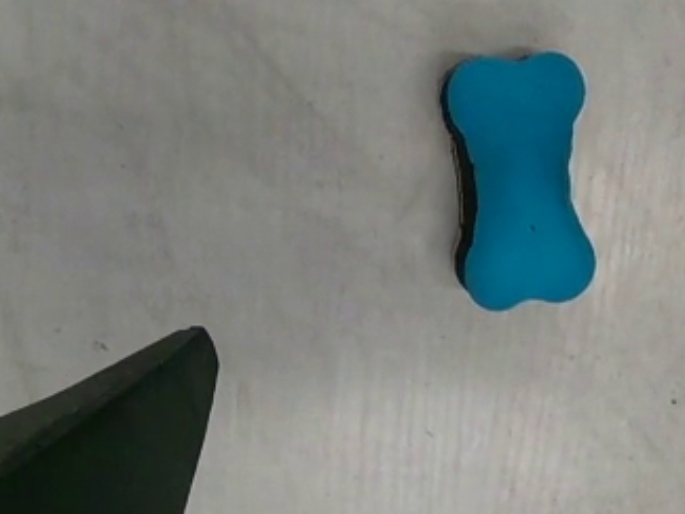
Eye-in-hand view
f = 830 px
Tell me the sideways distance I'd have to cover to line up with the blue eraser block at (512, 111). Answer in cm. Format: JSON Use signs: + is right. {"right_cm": 1.5}
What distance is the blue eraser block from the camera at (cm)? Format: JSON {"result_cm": 23.2}
